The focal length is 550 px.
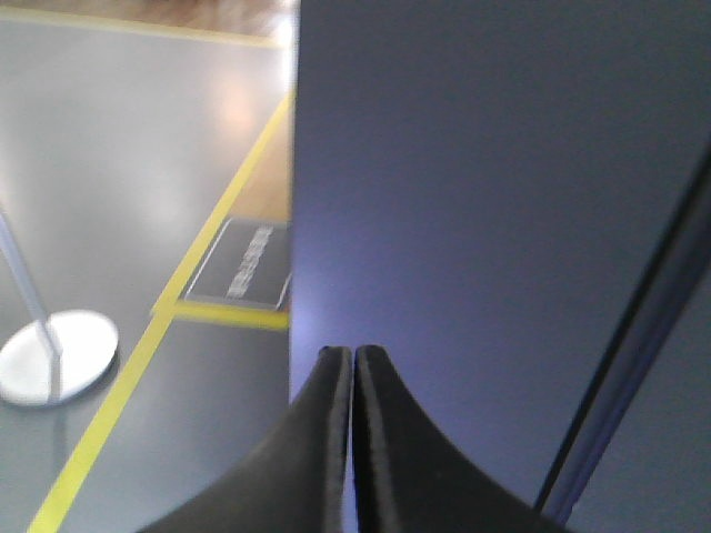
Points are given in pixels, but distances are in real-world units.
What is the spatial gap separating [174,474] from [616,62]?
117.5 centimetres

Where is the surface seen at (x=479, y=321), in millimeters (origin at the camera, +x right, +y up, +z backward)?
(150, -89, -664)

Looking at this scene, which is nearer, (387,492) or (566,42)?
(387,492)

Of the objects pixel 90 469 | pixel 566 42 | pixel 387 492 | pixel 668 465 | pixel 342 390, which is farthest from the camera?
pixel 90 469

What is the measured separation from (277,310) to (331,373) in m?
1.588

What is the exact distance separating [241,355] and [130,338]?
321mm

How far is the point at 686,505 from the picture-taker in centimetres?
83.6

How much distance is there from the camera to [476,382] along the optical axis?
72.7 cm

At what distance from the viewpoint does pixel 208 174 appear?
7.679 ft

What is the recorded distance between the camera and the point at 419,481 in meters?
0.069

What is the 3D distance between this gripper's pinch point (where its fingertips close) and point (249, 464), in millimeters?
48

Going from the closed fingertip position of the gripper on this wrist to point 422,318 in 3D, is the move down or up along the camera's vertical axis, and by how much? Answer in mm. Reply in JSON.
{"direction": "down", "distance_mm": 56}

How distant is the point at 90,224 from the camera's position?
1.996 metres

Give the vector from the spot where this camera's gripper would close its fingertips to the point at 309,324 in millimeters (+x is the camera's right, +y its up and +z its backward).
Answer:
(-57, -67, -572)

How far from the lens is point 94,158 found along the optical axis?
94.84 inches

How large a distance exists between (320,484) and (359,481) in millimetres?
37

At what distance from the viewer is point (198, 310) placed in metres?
1.652

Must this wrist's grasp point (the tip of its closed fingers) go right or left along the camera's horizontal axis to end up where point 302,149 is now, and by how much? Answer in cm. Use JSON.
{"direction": "left", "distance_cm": 5.1}

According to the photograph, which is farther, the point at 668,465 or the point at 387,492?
the point at 668,465

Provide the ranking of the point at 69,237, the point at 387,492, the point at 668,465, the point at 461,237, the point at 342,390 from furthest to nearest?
the point at 69,237 → the point at 668,465 → the point at 461,237 → the point at 342,390 → the point at 387,492

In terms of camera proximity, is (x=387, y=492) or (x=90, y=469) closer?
(x=387, y=492)

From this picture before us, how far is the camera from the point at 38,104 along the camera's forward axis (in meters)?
2.853

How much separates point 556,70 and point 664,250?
0.238m

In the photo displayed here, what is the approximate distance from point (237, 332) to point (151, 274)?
404 mm

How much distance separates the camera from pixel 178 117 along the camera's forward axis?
281.6 centimetres

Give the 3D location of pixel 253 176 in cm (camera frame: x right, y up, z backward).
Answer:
(-42.9, 30.4, -234.9)

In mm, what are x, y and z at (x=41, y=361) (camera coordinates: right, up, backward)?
(-796, -291, -1417)
